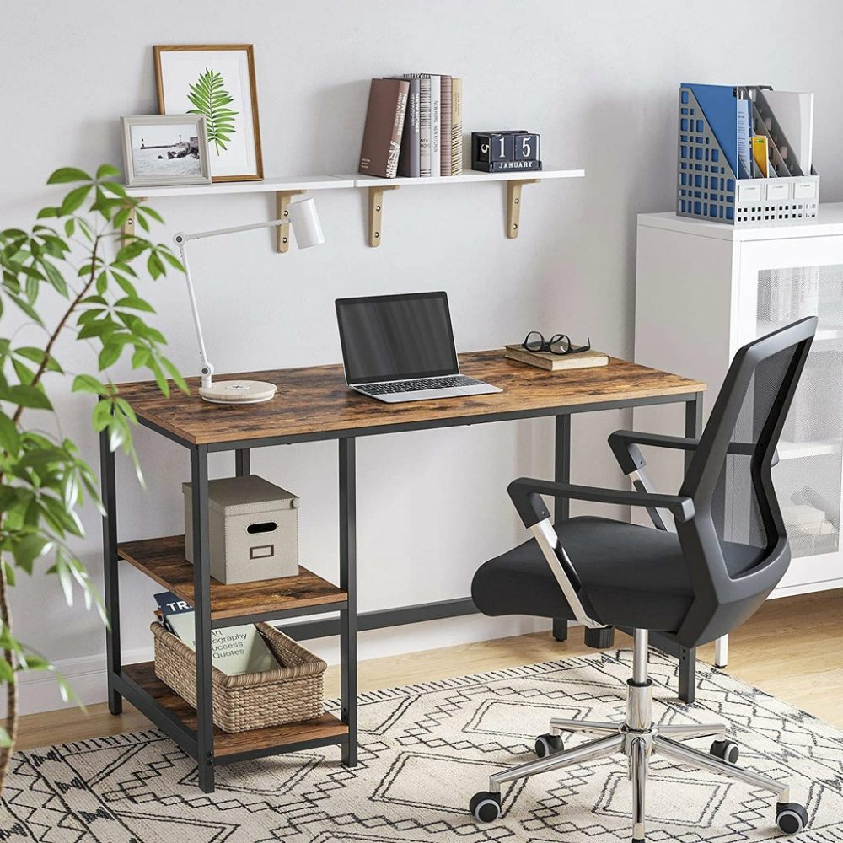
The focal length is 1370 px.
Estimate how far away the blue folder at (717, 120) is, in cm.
350.4
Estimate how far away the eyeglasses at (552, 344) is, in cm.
337.5
